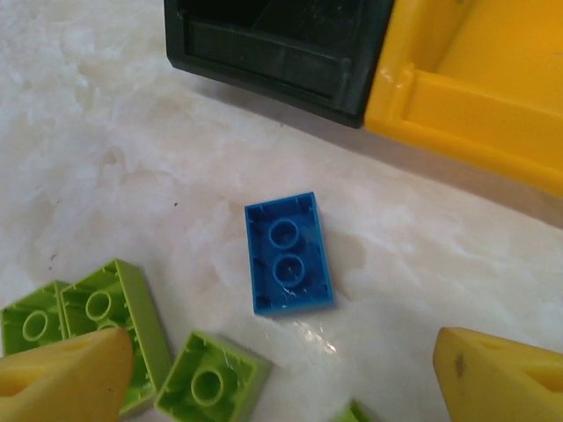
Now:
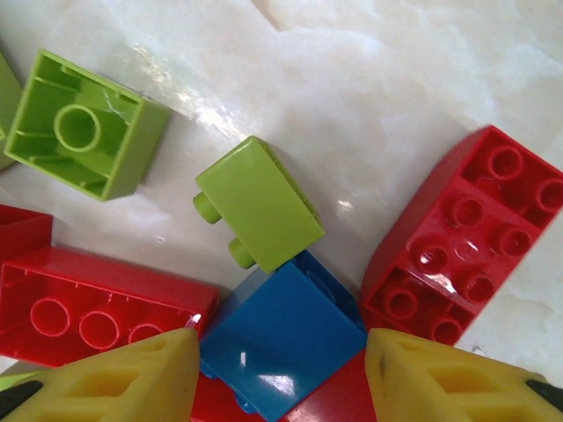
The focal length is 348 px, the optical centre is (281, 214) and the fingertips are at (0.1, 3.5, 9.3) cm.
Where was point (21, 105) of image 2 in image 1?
[171, 370]
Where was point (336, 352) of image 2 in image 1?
out of view
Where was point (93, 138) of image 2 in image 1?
[217, 394]
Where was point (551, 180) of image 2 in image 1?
out of view
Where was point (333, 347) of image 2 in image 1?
out of view
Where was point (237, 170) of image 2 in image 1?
out of view
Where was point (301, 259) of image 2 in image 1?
out of view
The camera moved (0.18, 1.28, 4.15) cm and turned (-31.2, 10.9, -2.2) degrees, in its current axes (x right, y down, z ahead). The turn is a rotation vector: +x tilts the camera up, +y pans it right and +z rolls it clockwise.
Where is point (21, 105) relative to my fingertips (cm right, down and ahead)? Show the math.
In image 1: (171, 370)
Lens distortion: small
Corrected for the turn = (171, 370) rotated by (31.2, -10.9, 2.2) degrees = (102, 169)
Disparity in x = 102 − 21 = 81 px
Pixels from centre = 102 − 281 = -179 px
Depth = (focal length × move right − pixels from centre × move ahead) / disparity = (348 × 0.18 − (-179) × 4.15) / 81 = (62.64 − (-742.85)) / 81 = 805.49 / 81 = 9.9 cm
Right of the camera ≈ -7.6 cm
Down from the camera ≈ -3.2 cm
Offset = (right, down, depth) − fingertips = (-7.6, -3.2, 9.9) − (0.1, 3.5, 9.3) = (-7.7, -6.7, 0.6) cm
Between the fingers? no
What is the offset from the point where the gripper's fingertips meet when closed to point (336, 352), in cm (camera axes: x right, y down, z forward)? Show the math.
In image 1: out of view, so can't triangulate
Depth ≈ 9.9 cm
Right of the camera = (x − centre x) × depth / focal length = (336 − 281) × 9.9 / 348 = 1.6 cm
Down from the camera = (y − centre y) × depth / focal length = (352 − 214) × 9.9 / 348 = 3.9 cm
Offset = (right, down, depth) − fingertips = (1.6, 3.9, 9.9) − (0.1, 3.5, 9.3) = (1.5, 0.4, 0.6) cm
Between the fingers? yes
